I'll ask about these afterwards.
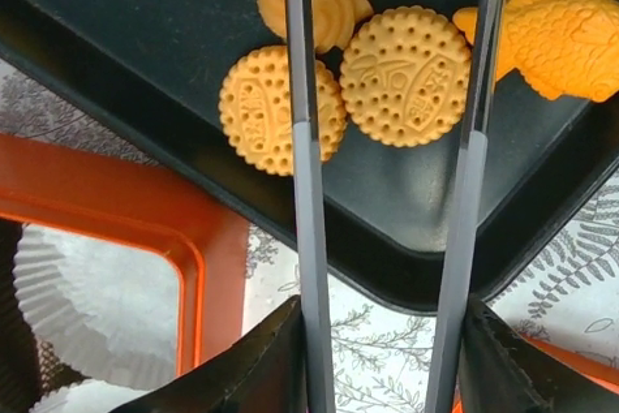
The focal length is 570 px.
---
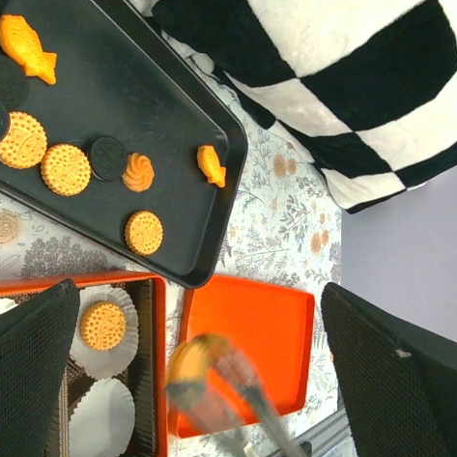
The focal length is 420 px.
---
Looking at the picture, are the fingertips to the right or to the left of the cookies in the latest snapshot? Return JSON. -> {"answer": "right"}
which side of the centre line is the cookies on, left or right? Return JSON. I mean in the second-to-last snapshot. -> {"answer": "right"}
